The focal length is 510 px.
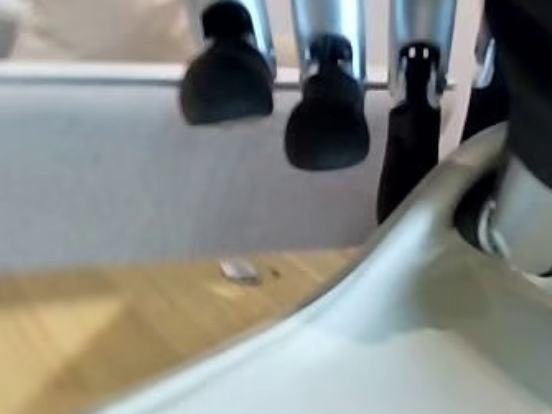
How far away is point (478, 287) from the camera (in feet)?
0.582

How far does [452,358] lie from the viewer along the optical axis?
16.4 centimetres

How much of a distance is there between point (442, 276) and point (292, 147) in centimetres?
7.7

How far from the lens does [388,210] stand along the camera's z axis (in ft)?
0.507

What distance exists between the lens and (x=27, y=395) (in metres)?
0.160

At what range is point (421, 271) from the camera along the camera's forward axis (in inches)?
6.72

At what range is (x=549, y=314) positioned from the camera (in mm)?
175

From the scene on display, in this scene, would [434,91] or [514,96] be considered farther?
[434,91]

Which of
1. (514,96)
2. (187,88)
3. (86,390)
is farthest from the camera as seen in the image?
(86,390)

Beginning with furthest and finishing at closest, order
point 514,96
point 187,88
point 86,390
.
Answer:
point 86,390 > point 187,88 > point 514,96

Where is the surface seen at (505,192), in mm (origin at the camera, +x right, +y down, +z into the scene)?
(40, -3, 85)

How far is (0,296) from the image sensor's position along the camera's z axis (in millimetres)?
197

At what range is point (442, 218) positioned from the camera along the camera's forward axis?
0.118 metres

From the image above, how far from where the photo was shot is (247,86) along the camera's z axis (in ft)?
0.416

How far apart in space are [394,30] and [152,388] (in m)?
0.117

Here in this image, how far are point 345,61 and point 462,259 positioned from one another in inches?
3.27

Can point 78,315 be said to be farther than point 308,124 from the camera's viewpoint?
Yes

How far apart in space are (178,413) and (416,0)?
124mm

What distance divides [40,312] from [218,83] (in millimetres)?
113

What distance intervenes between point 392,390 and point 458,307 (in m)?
0.043

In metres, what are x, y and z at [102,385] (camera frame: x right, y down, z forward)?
(-0.051, 0.054, 0.166)

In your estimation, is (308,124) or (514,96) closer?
(514,96)

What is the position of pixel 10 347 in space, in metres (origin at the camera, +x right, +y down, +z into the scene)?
(-0.080, 0.044, 0.176)
